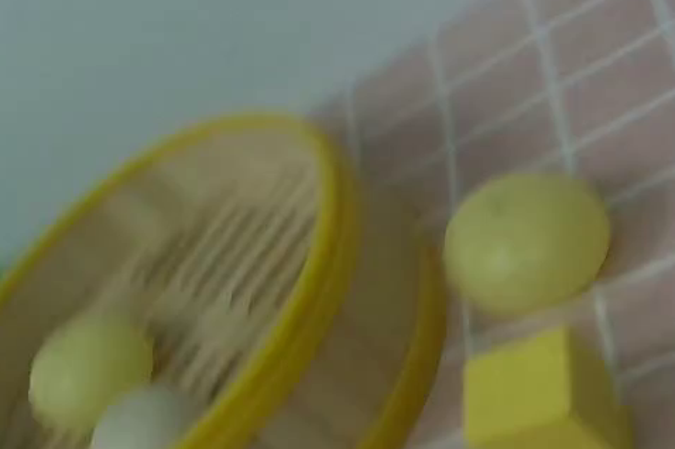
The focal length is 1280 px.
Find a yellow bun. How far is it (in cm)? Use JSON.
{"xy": [526, 243], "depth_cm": 41.5}
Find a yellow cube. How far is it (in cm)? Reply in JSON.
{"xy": [547, 411], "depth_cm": 35.4}
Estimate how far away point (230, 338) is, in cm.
49.1
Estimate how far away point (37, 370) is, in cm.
52.4
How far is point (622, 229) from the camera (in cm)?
42.5
